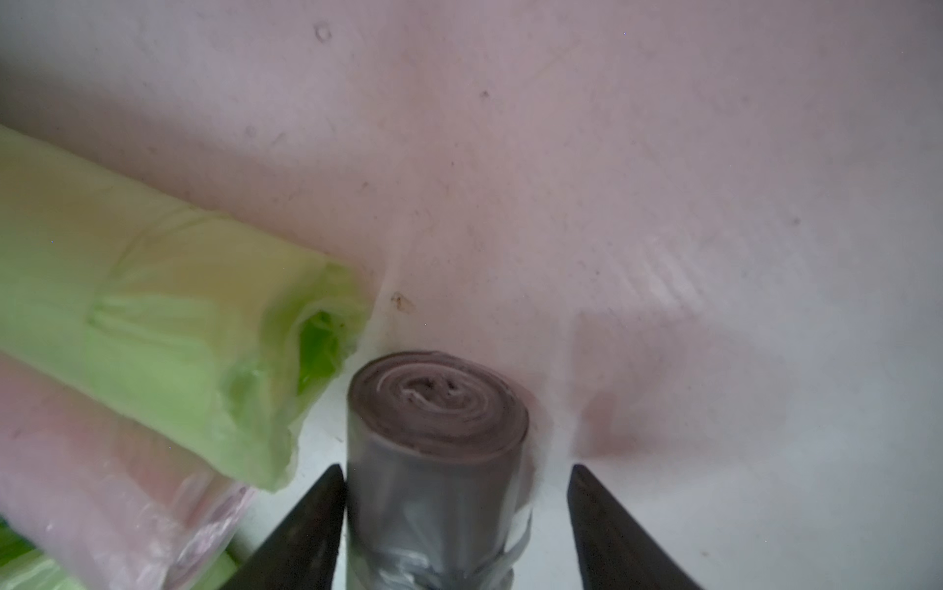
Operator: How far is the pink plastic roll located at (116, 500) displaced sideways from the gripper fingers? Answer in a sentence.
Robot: The horizontal offset in the image from the tool tip to the pink plastic roll located at (116, 500) is 97 mm to the left.
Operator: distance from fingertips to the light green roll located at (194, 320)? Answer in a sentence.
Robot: The light green roll located at (194, 320) sits 76 mm from the gripper's fingertips.
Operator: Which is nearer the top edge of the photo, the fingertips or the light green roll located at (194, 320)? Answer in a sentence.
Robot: The light green roll located at (194, 320) is nearer the top of the photo than the fingertips.
